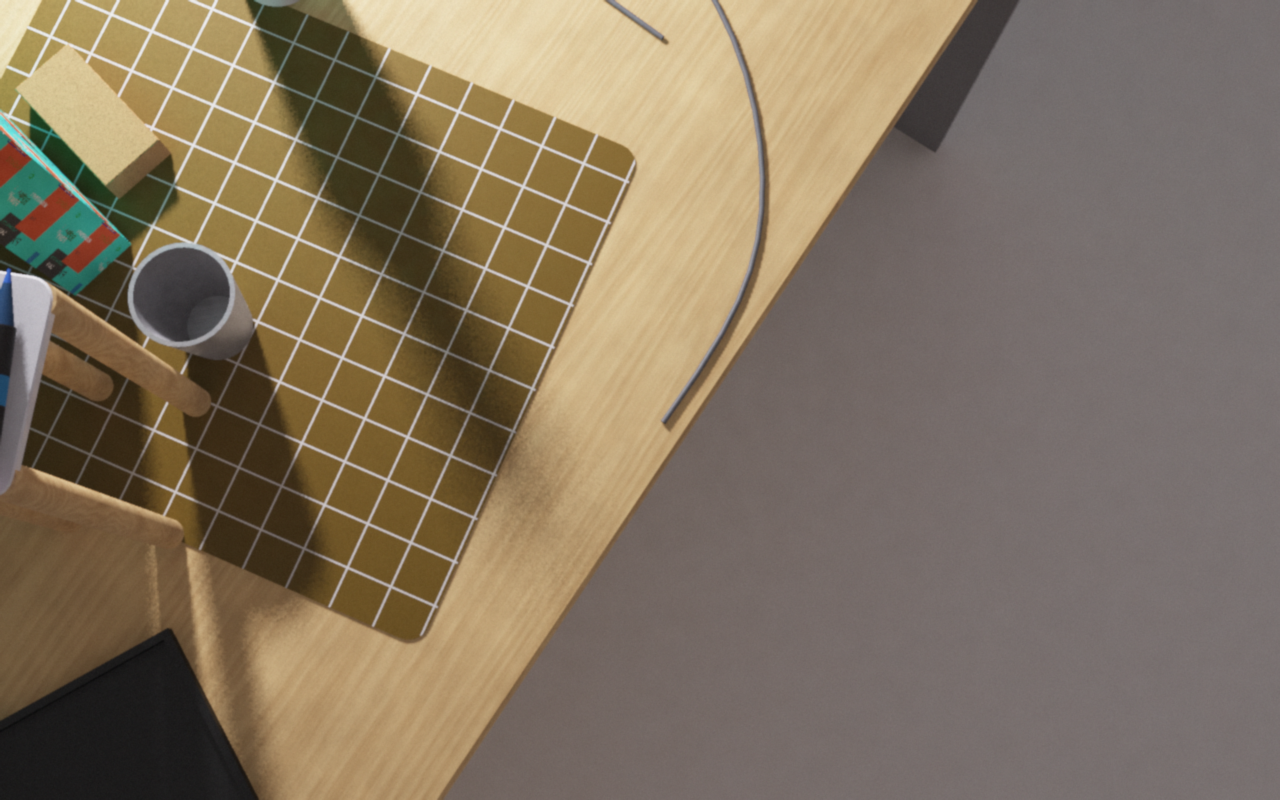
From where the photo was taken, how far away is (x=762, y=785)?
74.78 inches

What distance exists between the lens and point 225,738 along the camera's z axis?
3.514 ft

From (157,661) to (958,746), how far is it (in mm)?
1095

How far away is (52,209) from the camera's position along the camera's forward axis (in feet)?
3.32

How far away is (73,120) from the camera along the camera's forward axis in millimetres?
1117

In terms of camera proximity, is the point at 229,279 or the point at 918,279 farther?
the point at 918,279

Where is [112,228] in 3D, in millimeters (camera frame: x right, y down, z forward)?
(-348, -113, 1092)

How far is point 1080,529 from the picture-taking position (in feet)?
6.40

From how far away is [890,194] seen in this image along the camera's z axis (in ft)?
6.63

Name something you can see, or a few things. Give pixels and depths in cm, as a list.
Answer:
- cup (190, 302): 111.3 cm

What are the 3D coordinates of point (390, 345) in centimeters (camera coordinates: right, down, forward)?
(-16.9, -3.7, 112.1)

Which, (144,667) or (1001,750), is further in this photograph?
(1001,750)

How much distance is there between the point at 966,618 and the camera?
1932 mm

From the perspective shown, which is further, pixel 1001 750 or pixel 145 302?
pixel 1001 750

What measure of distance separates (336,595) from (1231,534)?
4.072ft

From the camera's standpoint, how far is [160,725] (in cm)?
107.6

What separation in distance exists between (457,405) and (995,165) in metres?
1.11

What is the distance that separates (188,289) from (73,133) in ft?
0.45
